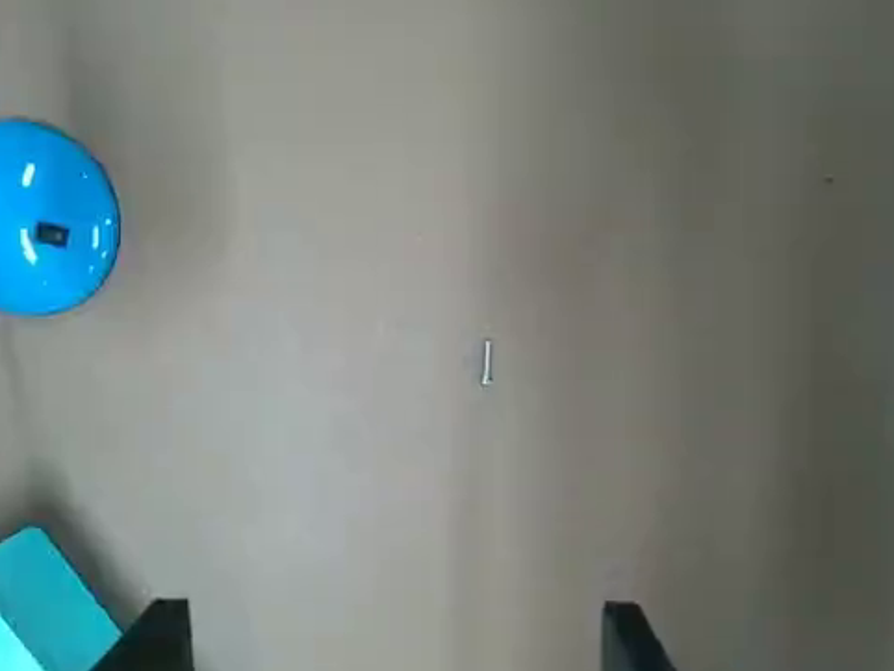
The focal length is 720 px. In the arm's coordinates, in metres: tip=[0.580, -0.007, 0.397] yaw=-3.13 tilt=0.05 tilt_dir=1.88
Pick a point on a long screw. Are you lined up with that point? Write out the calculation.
Long screw: pixel (488, 360)
Going straight down, the gripper lands at: (429, 356)
Error right in the picture ≈ 0.045 m
Error up in the picture ≈ -0.004 m
Picture right, in the arm's axes = (cos(yaw), sin(yaw)) = (cos(-3.13), sin(-3.13)) = (-1.000, -0.012)
Picture up, in the arm's axes = (-sin(yaw), cos(yaw)) = (0.012, -1.000)
Move = error right × picture right + error up × picture up = 0.045 × (-1.000, -0.012) + (-0.004) × (0.012, -1.000) = (-0.045, 0.003) m
New position = tip + move = (0.580, -0.007) + (-0.045, 0.003) = (0.535, -0.004) m
Distance to move = √((-0.045)² + 0.003²) = 0.045 m
Lined up (within 0.02 m)? 0.045 ≥ 0.02, so no
